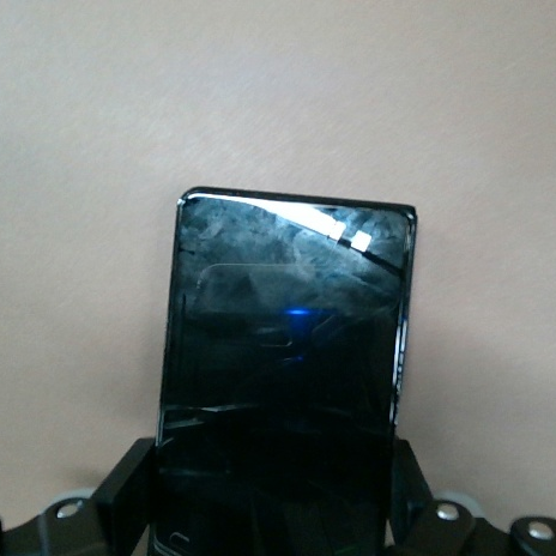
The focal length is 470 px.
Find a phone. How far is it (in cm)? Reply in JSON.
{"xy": [291, 284], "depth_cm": 14.0}
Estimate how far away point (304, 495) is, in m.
0.141
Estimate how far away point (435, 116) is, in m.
0.147
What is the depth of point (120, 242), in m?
0.150
